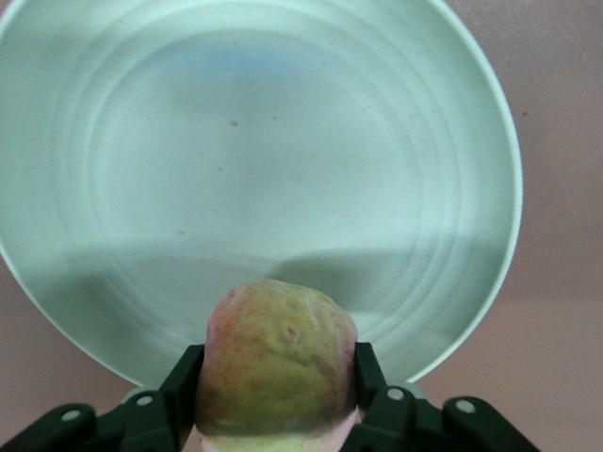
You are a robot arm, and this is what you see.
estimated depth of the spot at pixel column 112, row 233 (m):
0.182
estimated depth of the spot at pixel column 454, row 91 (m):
0.133
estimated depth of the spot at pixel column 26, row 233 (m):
0.171
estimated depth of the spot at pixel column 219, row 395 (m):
0.119
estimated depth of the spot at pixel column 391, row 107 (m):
0.146
